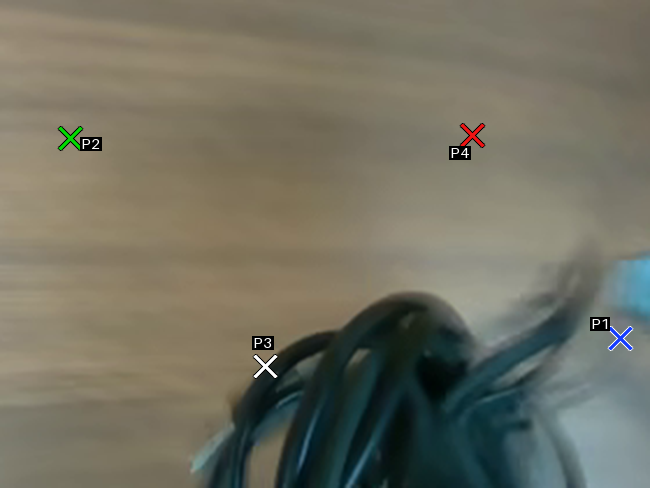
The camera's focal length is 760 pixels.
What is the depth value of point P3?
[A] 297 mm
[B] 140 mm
A
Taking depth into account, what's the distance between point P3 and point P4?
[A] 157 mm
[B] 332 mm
A
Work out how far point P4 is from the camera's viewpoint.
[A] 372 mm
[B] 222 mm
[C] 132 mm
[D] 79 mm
A
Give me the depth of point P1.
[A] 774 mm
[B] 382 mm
B
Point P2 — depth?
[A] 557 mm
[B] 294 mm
B
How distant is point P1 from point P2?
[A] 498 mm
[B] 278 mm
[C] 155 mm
B
